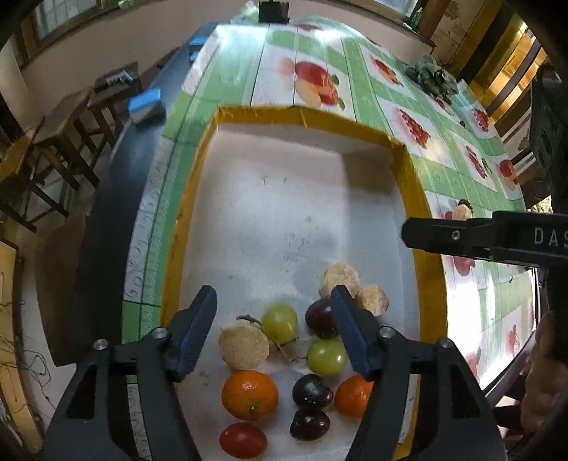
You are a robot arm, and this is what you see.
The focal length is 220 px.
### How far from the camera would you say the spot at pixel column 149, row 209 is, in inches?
5.8 in

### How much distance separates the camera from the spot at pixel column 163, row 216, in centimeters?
15.1 cm

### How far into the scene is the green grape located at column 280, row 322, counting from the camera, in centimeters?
12.9 cm

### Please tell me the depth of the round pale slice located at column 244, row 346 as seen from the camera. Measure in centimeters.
12.1 cm

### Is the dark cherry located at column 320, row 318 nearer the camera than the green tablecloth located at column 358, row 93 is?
yes

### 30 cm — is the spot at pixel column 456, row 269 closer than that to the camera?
yes

